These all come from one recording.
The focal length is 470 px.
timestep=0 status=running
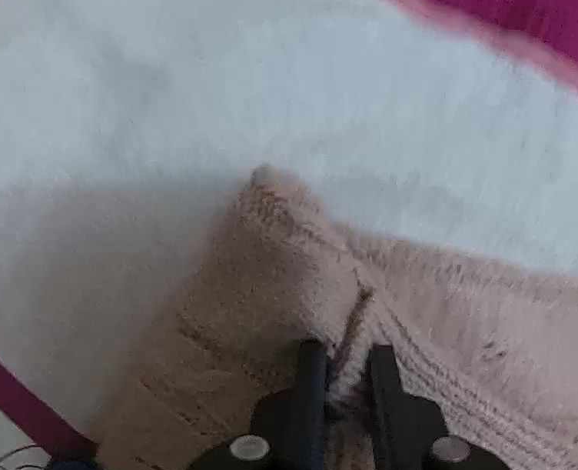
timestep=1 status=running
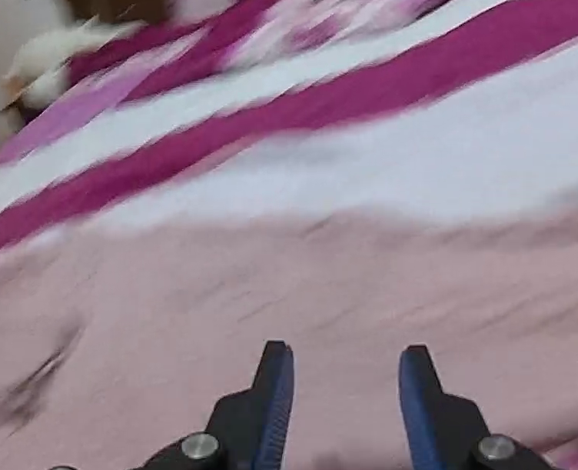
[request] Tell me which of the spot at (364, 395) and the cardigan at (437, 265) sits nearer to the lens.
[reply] the spot at (364, 395)
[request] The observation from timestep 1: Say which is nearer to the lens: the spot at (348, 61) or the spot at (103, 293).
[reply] the spot at (103, 293)
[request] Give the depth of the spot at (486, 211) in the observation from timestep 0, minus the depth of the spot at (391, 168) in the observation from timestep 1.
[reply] -0.135 m
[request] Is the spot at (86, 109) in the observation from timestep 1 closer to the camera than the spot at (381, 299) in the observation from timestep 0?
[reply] no
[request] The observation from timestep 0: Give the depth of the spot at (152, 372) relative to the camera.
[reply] 0.127 m
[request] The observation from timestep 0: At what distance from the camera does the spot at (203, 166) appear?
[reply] 0.147 m
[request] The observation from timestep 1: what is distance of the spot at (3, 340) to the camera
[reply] 0.296 m
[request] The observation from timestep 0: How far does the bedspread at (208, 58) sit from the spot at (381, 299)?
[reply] 0.100 m
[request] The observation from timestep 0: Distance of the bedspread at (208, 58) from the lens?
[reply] 0.155 m
